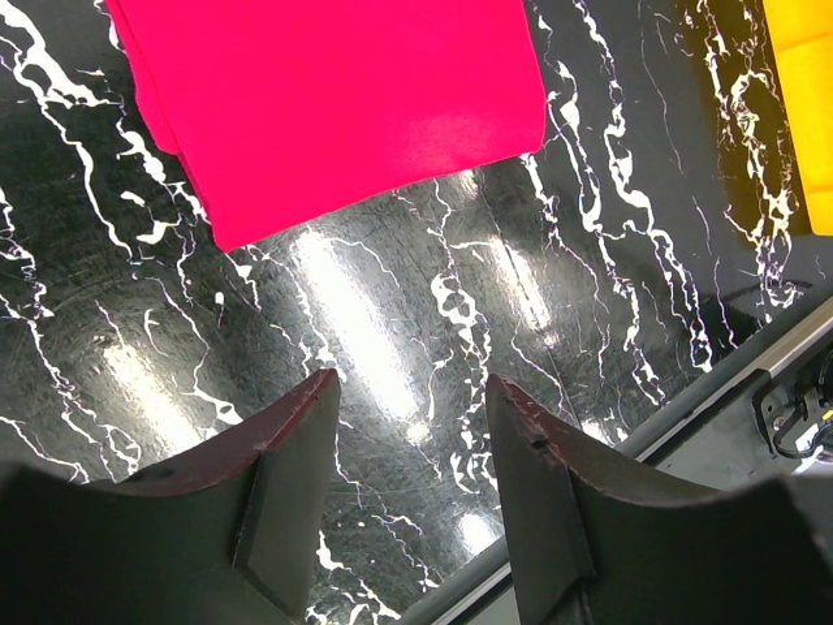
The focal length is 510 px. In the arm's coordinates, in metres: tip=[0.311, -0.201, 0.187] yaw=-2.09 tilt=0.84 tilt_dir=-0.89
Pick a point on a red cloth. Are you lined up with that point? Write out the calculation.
Red cloth: pixel (300, 110)
Where the gripper would land if lowered straight down: (306, 321)
Offset right in the picture: about -0.007 m
Offset up in the picture: about 0.118 m
Picture right, in the arm's axes = (cos(yaw), sin(yaw)) = (cos(-2.09), sin(-2.09)) = (-0.496, -0.868)
Picture up, in the arm's axes = (-sin(yaw), cos(yaw)) = (0.868, -0.496)
Move = offset right * picture right + offset up * picture up = -0.007 * (-0.496, -0.868) + 0.118 * (0.868, -0.496) = (0.106, -0.052) m
Target = tip + move = (0.311, -0.201) + (0.106, -0.052) = (0.417, -0.253) m
Length of the move = sqrt(0.106^2 + (-0.052)^2) = 0.118 m
Lined up (within 0.02 m)? 0.118 >= 0.02, so no
